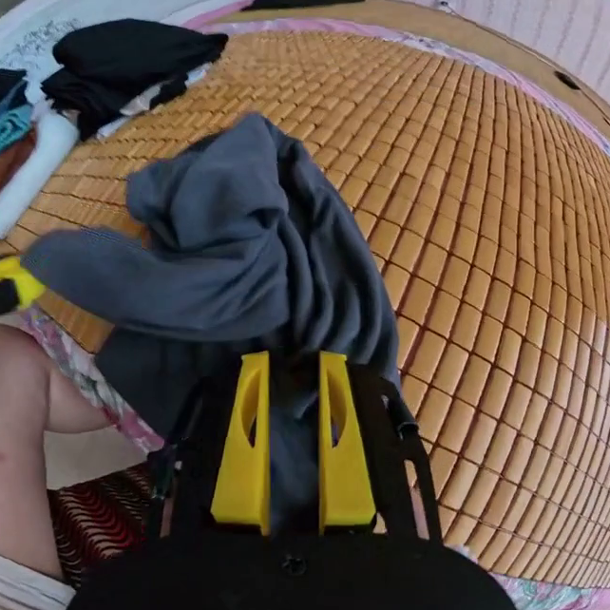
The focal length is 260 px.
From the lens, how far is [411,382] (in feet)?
0.608

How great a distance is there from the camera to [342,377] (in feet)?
0.317

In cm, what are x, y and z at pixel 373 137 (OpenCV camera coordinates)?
(8.4, -20.8, 29.3)

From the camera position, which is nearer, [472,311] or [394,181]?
[472,311]

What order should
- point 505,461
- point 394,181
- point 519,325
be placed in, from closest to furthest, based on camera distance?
point 505,461, point 519,325, point 394,181

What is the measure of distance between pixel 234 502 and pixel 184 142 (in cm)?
40.8

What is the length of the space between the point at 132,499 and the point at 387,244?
0.529 metres

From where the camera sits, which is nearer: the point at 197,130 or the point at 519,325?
the point at 519,325

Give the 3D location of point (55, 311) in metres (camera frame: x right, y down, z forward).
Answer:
(-0.299, -0.008, 0.236)

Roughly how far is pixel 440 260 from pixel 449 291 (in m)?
0.030

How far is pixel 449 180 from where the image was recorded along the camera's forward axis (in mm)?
264

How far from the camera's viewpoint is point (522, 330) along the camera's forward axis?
7.67 inches

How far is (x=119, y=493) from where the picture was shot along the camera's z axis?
11.98 inches

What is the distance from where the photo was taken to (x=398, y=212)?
0.244m

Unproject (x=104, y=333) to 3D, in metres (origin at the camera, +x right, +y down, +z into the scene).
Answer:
(-0.199, 0.021, 0.218)

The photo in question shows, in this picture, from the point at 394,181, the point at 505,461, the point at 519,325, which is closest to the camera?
the point at 505,461

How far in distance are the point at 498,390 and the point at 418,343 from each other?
0.081 m

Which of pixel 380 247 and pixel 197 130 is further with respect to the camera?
pixel 197 130

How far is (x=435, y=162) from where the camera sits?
0.905 feet

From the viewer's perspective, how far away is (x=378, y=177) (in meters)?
0.264

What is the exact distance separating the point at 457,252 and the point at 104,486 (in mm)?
598

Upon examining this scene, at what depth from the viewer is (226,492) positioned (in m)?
0.054

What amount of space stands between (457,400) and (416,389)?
0.036 m
